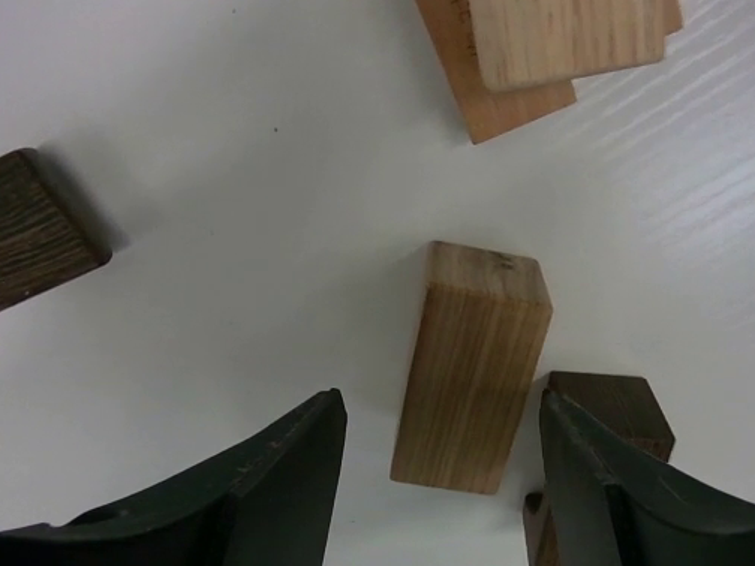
The dark brown rectangular wooden block at pixel (487, 309) sits 31 millimeters from the gripper's fingertips.
From the end effector fingertips to the dark brown wood block at pixel (38, 247) it is 102 millimeters.
